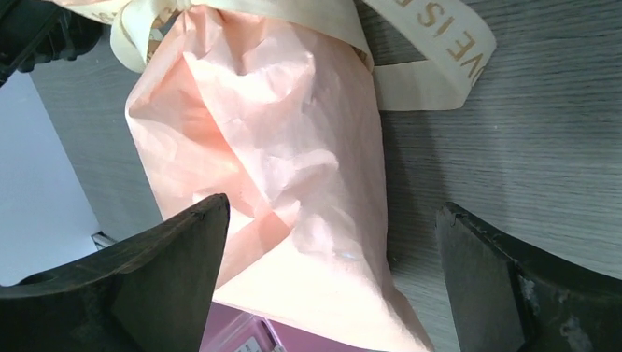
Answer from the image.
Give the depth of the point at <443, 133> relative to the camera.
Approx. 20 centimetres

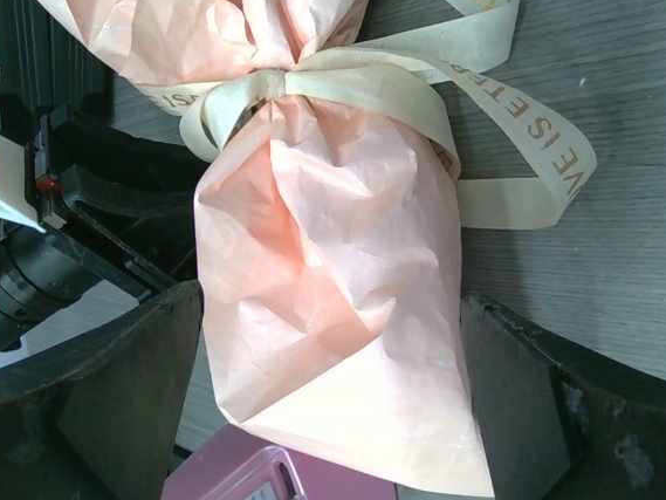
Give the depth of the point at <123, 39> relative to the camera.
Approx. 22 centimetres

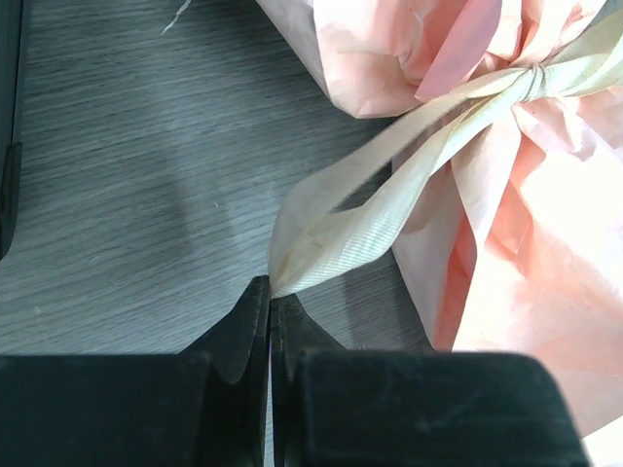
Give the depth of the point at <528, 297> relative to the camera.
Approx. 18 centimetres

